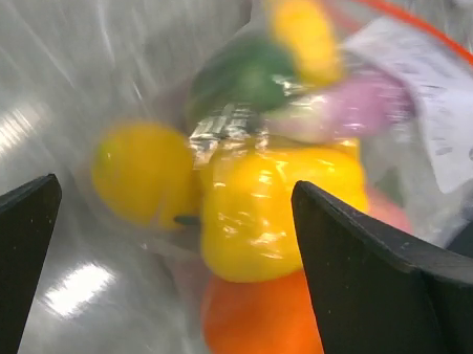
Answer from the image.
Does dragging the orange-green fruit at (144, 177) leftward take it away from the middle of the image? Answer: yes
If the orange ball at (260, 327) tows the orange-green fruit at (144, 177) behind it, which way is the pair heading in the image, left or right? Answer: right
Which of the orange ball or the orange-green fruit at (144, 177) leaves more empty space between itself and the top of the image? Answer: the orange ball
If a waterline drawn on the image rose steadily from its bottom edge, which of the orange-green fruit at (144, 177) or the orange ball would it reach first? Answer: the orange ball
